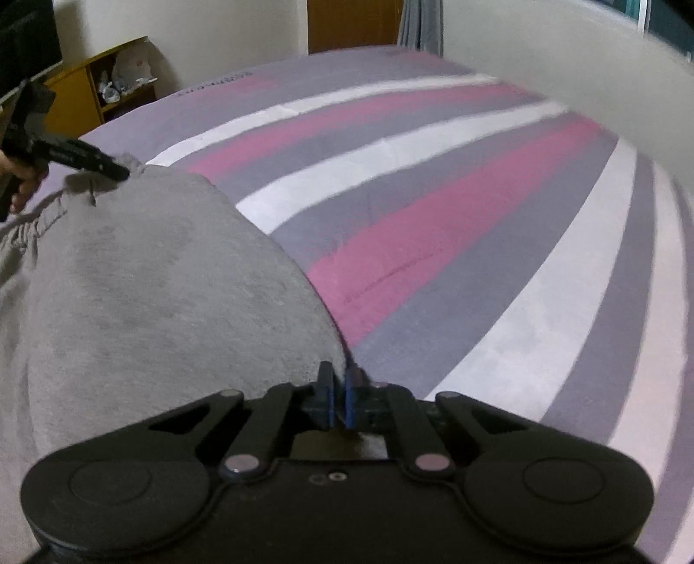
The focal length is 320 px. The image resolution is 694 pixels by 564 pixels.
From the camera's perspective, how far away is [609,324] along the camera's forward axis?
206mm

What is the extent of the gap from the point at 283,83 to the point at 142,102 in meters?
1.497

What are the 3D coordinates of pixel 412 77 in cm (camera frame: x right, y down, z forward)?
(16.8, -49.6, 57.5)

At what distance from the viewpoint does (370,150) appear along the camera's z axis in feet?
1.112

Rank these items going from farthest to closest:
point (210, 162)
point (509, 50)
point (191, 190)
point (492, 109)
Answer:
point (509, 50), point (492, 109), point (210, 162), point (191, 190)

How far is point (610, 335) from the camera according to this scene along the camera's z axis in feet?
0.654

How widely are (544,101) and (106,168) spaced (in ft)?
3.140

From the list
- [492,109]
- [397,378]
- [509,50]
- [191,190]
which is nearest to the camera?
[397,378]

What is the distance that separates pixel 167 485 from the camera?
0.150 ft

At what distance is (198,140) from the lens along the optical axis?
1.206 feet

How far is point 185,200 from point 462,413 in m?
0.255

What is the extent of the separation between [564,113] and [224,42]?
196.2 centimetres

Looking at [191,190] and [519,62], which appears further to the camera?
[519,62]

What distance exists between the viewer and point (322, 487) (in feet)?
0.168

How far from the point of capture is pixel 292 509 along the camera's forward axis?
4.5 cm

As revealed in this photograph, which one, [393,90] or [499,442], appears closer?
[499,442]

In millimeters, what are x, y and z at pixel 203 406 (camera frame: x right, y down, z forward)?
(-38, 30, 81)

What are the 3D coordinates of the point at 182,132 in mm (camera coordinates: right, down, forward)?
(-240, -261, 407)

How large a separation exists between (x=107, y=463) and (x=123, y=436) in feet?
0.035

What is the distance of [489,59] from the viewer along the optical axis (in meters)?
1.053

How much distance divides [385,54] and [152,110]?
2.122ft

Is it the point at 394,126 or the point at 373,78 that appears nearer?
the point at 394,126

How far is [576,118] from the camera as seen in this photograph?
1.832 feet
